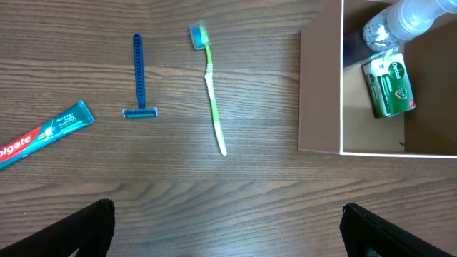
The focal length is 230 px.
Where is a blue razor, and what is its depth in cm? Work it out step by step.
Position in the image: (141, 113)
Edge pixels: (139, 36), (139, 117)
Span in the image = 117 - 36 = 81 px
Physical span ≈ 11.1 cm
Depth = focal length × physical span / span in the image = 230 × 11.1 / 81 = 31.5 cm
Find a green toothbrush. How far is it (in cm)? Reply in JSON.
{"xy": [198, 34], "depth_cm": 32.0}
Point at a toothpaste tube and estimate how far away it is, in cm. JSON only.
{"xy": [75, 118], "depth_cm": 29.4}
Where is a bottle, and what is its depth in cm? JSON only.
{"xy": [405, 20], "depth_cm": 23.7}
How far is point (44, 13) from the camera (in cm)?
30.4
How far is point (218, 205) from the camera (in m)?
0.326
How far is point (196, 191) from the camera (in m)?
0.322
